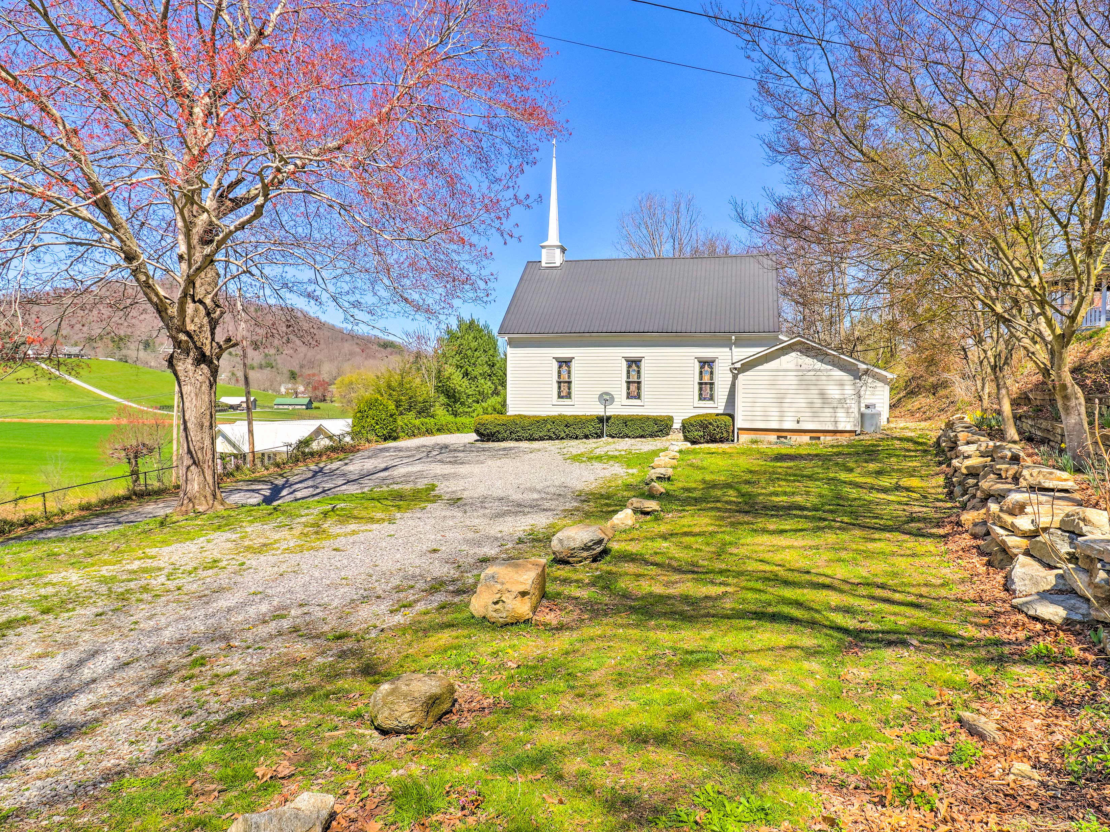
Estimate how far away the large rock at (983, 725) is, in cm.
312.1
